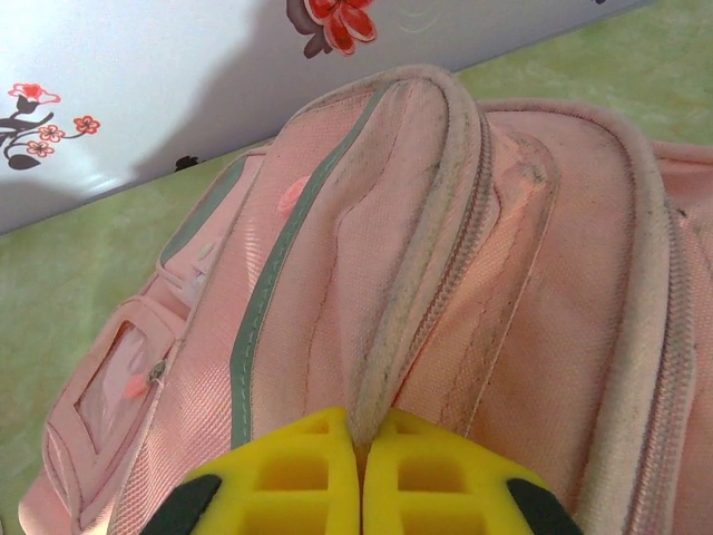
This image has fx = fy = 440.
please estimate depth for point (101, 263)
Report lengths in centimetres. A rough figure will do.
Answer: 43 centimetres
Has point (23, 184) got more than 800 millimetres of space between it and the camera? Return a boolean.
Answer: False
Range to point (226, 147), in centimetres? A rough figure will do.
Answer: 47 centimetres
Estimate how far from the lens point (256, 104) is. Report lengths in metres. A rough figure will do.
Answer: 0.44 metres
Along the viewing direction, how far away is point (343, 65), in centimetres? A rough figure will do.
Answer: 44 centimetres
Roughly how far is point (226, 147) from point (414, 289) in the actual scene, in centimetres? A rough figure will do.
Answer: 44 centimetres
